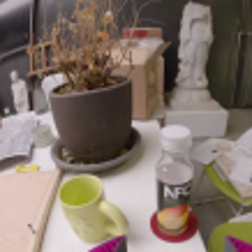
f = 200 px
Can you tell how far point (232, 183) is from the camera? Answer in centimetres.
76.4cm
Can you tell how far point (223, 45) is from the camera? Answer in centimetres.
260.4cm
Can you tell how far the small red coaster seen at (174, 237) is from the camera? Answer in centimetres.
30.4cm
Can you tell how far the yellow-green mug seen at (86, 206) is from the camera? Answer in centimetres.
27.8cm
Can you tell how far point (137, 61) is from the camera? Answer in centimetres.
70.8cm
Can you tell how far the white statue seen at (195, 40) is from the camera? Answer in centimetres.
192.5cm
